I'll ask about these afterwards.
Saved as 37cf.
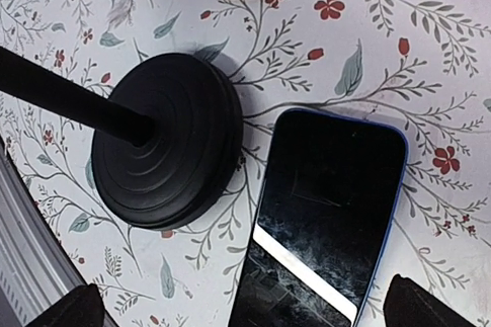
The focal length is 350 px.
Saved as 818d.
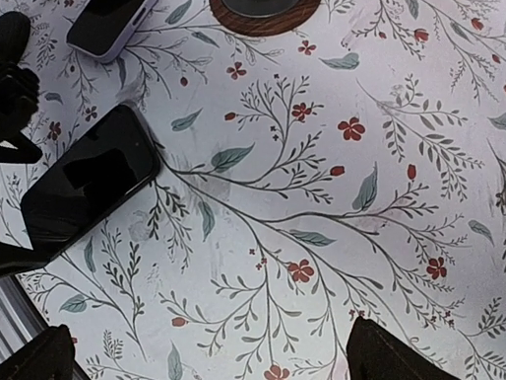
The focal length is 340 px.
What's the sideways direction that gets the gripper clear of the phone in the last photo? Right
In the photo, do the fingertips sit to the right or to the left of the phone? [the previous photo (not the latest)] Left
